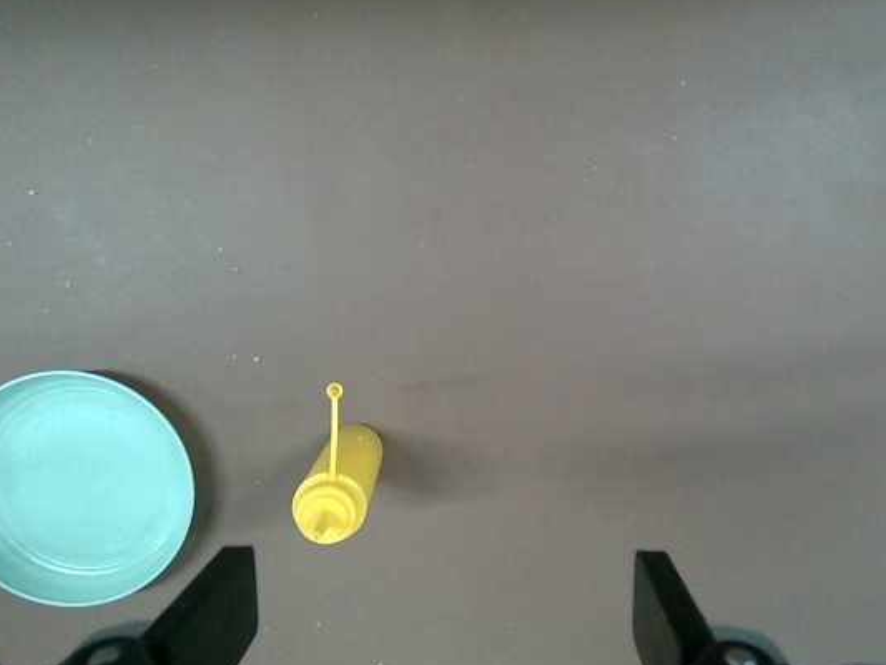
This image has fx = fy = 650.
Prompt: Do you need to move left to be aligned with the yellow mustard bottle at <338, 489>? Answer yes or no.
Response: Yes

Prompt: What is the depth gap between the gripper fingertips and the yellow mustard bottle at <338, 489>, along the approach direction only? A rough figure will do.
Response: 24 centimeters in the pointing direction.

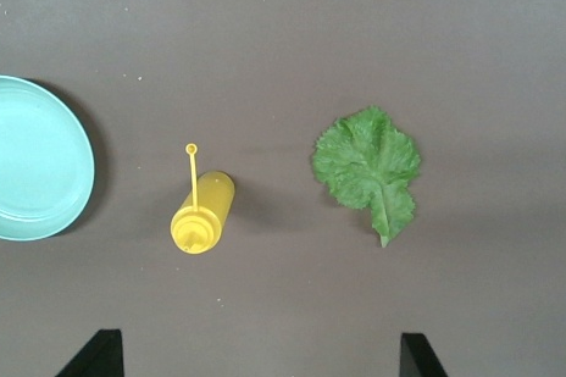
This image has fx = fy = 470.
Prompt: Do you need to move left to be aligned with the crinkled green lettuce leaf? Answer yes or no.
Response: No

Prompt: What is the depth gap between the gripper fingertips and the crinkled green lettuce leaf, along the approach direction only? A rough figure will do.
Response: 40 centimeters in the pointing direction.

